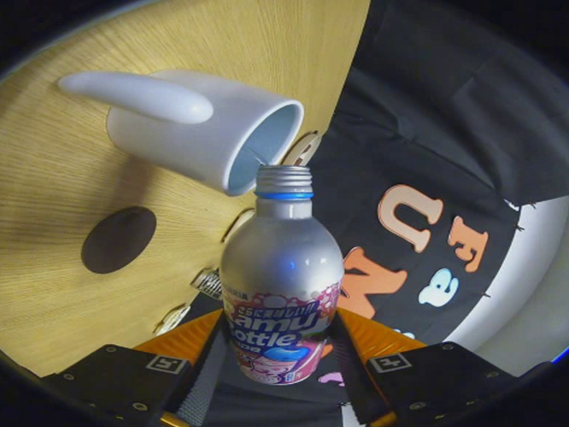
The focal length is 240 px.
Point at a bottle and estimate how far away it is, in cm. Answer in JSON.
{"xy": [281, 258], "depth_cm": 10.1}
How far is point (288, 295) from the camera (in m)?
0.101
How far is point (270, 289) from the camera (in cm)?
10.1
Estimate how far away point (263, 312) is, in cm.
10.5
